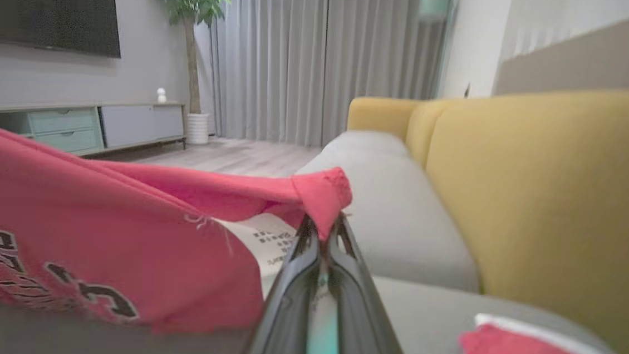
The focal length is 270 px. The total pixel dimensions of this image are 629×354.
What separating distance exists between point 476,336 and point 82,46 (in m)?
2.943

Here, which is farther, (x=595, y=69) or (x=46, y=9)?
(x=46, y=9)

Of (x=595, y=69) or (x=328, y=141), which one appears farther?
(x=328, y=141)

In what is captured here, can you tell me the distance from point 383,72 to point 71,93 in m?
3.048

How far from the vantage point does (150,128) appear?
2540 mm

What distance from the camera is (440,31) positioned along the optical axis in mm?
3142

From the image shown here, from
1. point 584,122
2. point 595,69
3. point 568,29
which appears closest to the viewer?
point 584,122

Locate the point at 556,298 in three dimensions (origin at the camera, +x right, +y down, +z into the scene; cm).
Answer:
(40.5, 20.2, 42.2)

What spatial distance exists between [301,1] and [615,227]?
3.789m

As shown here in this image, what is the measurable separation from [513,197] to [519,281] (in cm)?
15.2

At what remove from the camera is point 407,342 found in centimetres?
27.6

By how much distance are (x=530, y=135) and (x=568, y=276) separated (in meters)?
0.250

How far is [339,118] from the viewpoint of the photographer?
361.6cm

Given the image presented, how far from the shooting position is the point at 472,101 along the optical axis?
1.025 meters

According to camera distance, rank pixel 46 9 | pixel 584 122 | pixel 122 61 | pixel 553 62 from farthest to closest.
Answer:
pixel 122 61
pixel 46 9
pixel 553 62
pixel 584 122

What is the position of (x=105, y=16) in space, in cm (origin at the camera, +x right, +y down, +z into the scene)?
(-171.2, -131.1, 228.8)

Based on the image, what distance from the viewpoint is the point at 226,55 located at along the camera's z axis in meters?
3.801

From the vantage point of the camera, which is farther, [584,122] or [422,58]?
[422,58]

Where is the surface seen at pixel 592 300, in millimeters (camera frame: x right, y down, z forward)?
(455, 201, 406)

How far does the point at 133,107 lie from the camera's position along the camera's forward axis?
233.9 centimetres

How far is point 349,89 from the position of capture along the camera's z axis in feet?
11.511

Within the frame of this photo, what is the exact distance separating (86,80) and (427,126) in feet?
8.686

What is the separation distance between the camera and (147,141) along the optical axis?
2528 millimetres
